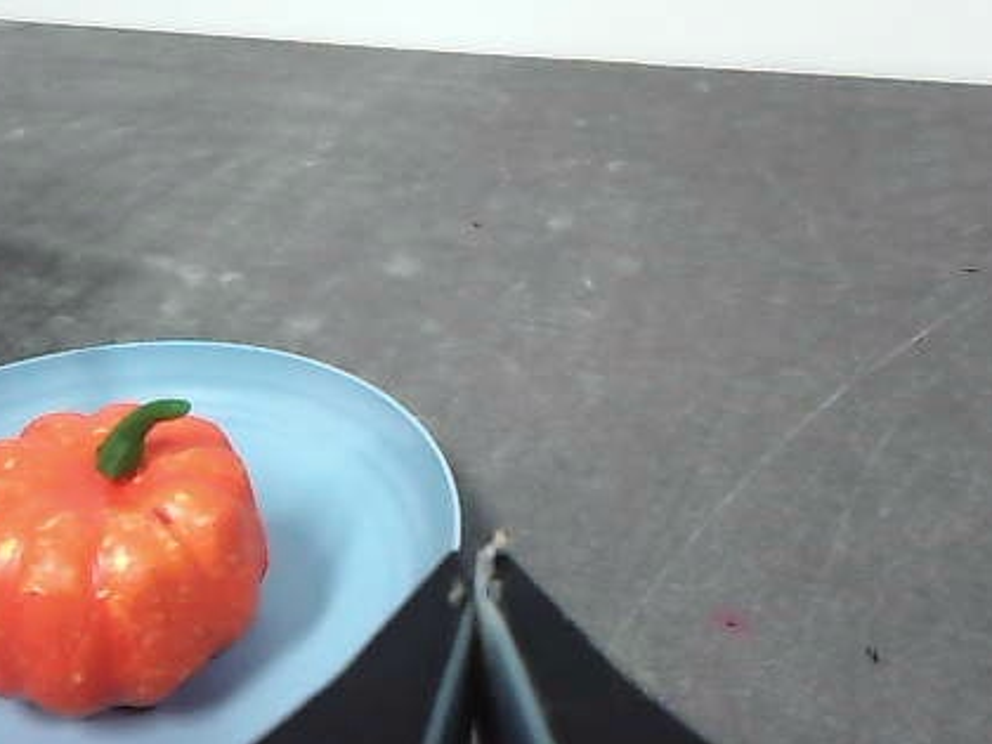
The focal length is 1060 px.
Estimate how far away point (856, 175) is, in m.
0.565
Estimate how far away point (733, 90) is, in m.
0.689
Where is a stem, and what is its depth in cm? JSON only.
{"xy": [119, 457], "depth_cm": 25.6}
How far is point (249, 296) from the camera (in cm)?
45.3
